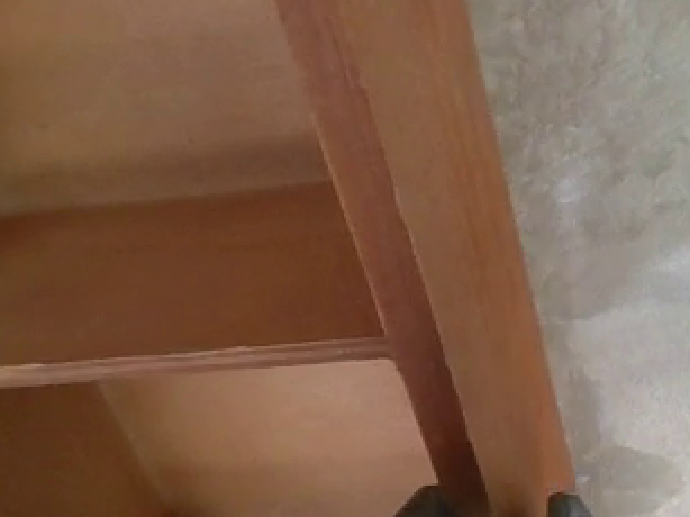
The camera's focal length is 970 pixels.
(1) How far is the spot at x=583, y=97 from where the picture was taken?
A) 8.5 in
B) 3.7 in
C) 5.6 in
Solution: C
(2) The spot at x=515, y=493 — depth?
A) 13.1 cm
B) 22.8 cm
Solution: A
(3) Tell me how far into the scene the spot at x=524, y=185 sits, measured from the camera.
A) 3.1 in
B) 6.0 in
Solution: B
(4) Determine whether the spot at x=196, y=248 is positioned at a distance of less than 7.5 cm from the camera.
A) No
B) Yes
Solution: A
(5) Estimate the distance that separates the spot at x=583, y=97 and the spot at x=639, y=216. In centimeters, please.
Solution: 2.2 cm
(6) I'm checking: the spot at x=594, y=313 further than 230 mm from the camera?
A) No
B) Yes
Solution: A
